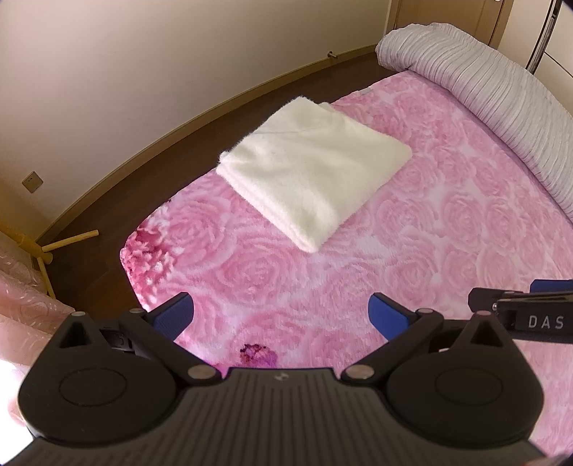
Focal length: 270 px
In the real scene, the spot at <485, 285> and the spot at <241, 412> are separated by 54.1 cm, point to point.
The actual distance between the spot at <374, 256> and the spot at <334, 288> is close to 9.0 cm.
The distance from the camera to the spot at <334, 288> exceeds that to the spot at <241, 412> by 34.5 cm.
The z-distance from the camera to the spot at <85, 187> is 98.3 cm.
